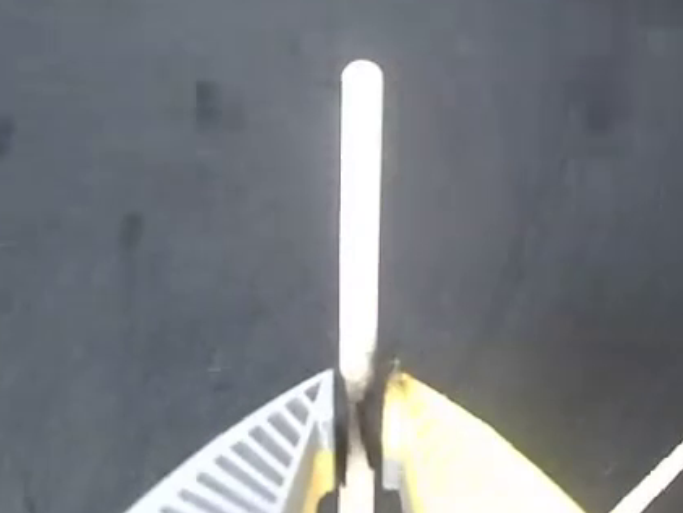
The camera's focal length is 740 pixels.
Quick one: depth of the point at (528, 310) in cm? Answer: 23.1cm
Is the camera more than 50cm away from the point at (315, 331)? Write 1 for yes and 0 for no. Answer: 0
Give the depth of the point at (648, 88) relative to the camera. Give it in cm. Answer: 23.4cm
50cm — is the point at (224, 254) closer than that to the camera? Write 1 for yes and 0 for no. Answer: 1
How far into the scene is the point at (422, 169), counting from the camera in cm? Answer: 23.2cm
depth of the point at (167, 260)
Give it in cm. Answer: 23.0cm
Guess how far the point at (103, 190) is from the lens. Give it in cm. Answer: 23.1cm
